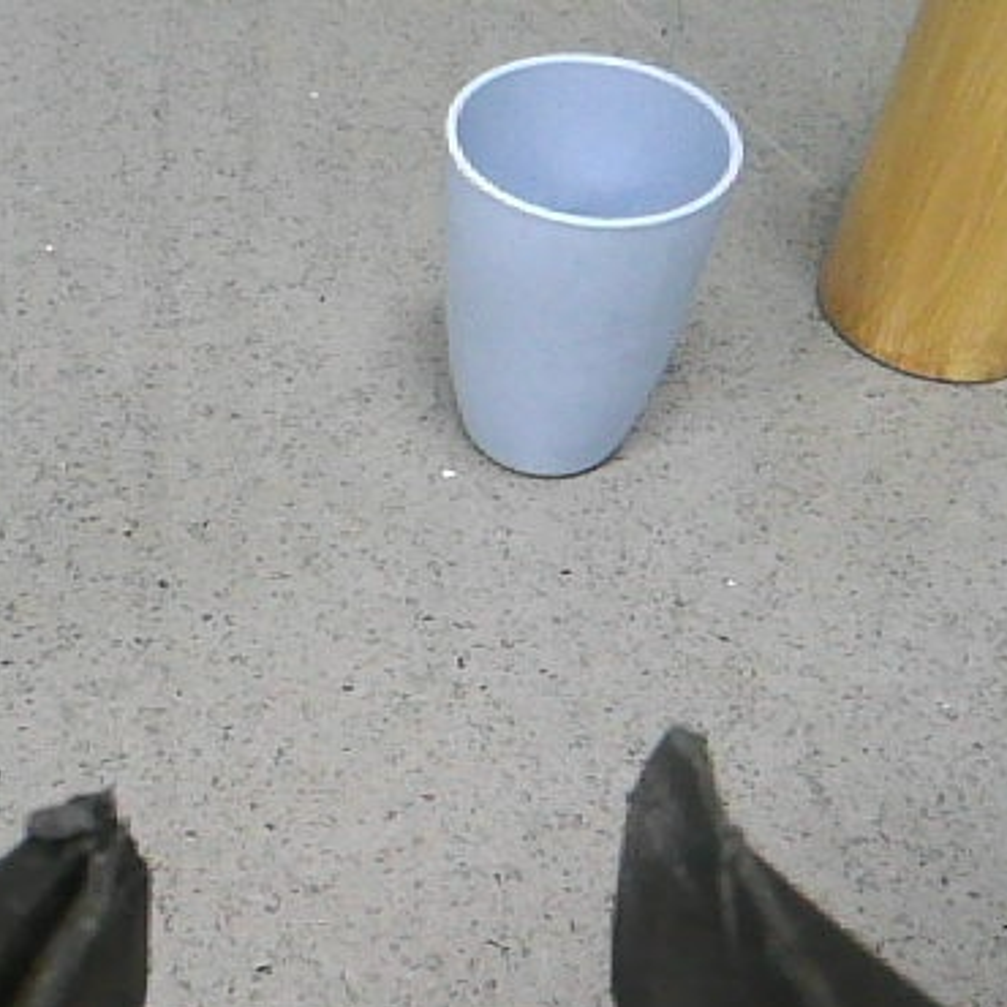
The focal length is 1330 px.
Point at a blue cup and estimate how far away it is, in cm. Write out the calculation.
Location: (597, 164)
Endpoints: (447, 265), (703, 265)
Size in pixels = 703 - 447 = 256 px
Physical size ~ 6.9 cm
Depth = focal length * physical size / size in pixels = 1330 * 6.9 / 256 = 35.8 cm
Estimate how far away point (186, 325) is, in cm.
45.9
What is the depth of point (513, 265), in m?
0.349
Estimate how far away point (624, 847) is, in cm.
12.2
